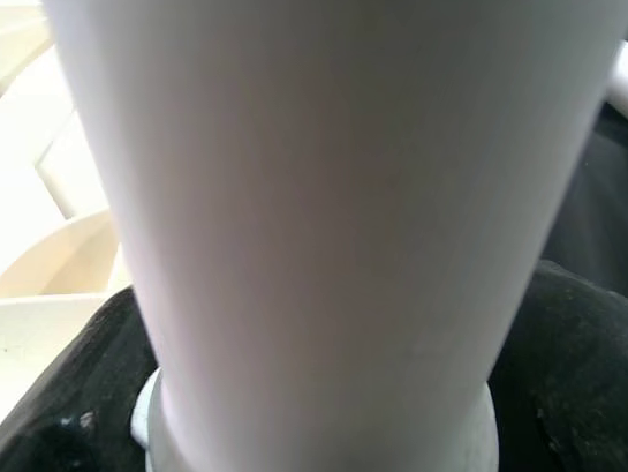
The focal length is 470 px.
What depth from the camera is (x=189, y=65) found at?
3.9cm

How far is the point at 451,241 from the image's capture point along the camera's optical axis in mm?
46

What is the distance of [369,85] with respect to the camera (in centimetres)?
3.9

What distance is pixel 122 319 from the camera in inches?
2.64

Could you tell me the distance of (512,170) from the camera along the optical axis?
0.045m

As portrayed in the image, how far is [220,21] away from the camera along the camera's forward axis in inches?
1.48

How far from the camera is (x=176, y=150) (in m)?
0.043

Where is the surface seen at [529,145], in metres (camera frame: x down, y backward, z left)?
(-0.009, -0.045, -0.021)

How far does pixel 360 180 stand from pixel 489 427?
0.127ft

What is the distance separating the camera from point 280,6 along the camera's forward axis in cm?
3.7

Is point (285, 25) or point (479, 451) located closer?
point (285, 25)

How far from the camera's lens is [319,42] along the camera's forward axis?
0.038m

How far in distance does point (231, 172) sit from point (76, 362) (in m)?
0.036

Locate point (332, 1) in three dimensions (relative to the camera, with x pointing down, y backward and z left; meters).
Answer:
(-0.019, -0.037, -0.001)

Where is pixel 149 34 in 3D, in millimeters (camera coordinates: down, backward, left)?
(-17, -39, 14)

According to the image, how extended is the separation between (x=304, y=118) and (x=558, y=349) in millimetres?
47

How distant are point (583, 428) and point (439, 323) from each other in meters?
0.025

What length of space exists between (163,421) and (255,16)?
0.163 ft
